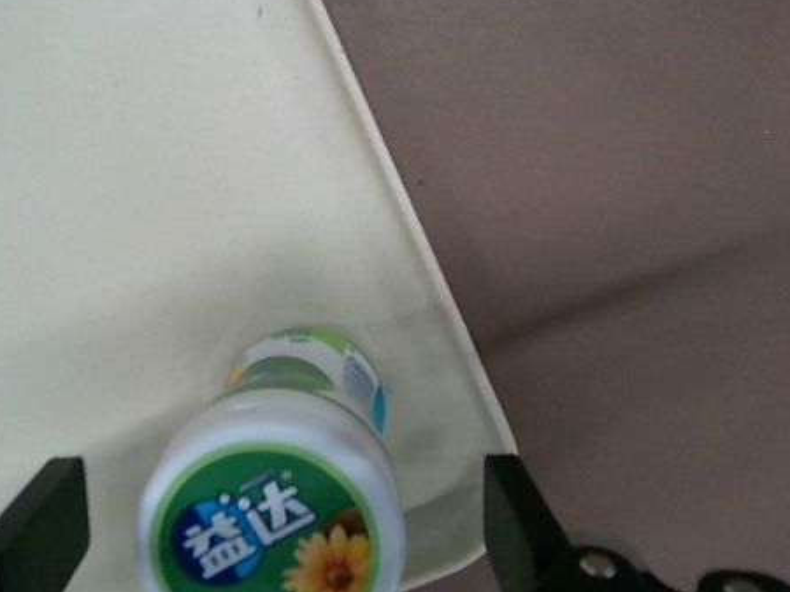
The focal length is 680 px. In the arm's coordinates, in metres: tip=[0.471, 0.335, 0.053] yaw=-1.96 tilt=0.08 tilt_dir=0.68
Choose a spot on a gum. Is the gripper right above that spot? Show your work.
Gum: pixel (271, 531)
Where the gripper would land: (291, 461)
Error right in the image ≈ -0.002 m
Error up in the image ≈ -0.006 m
Image right, in the arm's axes = (cos(yaw), sin(yaw)) = (cos(-1.96), sin(-1.96)) = (-0.379, -0.925)
Image up, in the arm's axes = (-sin(yaw), cos(yaw)) = (0.925, -0.379)
Move = error right × image right + error up × image up = -0.002 × (-0.379, -0.925) + (-0.006) × (0.925, -0.379) = (-0.005, 0.004) m
New position = tip + move = (0.471, 0.335) + (-0.005, 0.004) = (0.466, 0.339) m
Length of the move = √((-0.005)² + 0.004²) = 0.006 m
Lined up (within 0.02 m)? 0.006 < 0.02, so yes
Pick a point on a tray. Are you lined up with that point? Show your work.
Tray: pixel (28, 158)
Where the gripper would land: (291, 461)
Error right in the image ≈ -0.090 m
Error up in the image ≈ 0.071 m
Image right, in the arm's axes = (cos(yaw), sin(yaw)) = (cos(-1.96), sin(-1.96)) = (-0.379, -0.925)
Image up, in the arm's axes = (-sin(yaw), cos(yaw)) = (0.925, -0.379)
Move = error right × image right + error up × image up = -0.090 × (-0.379, -0.925) + 0.071 × (0.925, -0.379) = (0.100, 0.056) m
New position = tip + move = (0.471, 0.335) + (0.100, 0.056) = (0.571, 0.391) m
Length of the move = √(0.100² + 0.056²) = 0.115 m
Lined up (within 0.02 m)? 0.115 ≥ 0.02, so no
